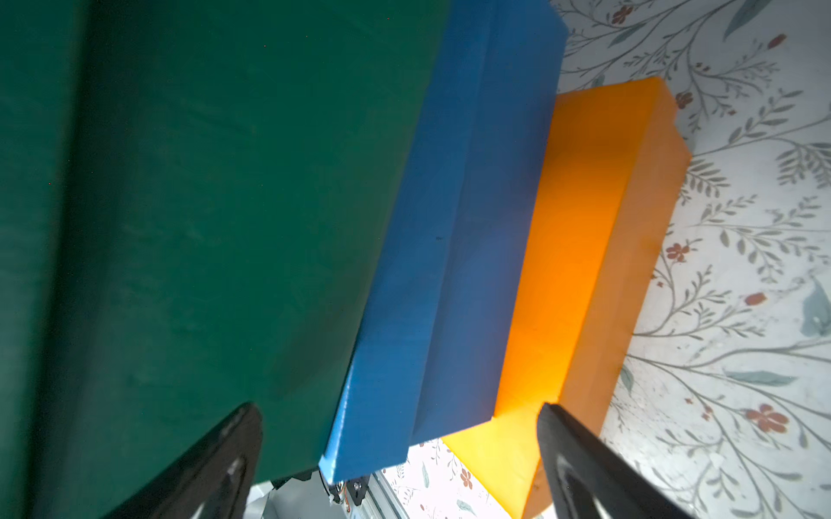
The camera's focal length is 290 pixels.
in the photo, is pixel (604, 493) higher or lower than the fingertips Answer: Lower
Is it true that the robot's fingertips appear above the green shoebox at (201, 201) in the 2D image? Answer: No
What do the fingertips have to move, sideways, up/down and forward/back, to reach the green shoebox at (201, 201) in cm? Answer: Left 5.6 cm, then up 6.4 cm, then forward 1.4 cm
